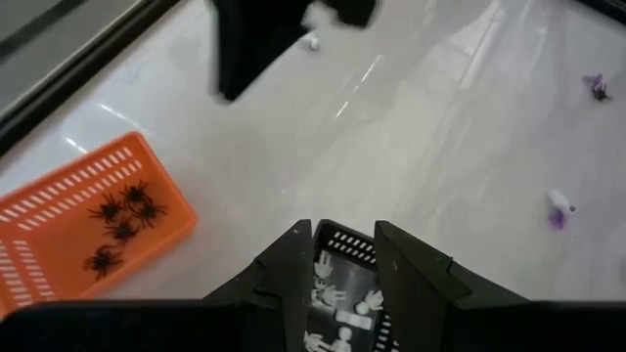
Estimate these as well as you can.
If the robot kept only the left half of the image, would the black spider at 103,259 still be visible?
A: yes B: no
A
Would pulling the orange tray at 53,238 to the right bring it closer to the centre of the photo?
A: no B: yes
B
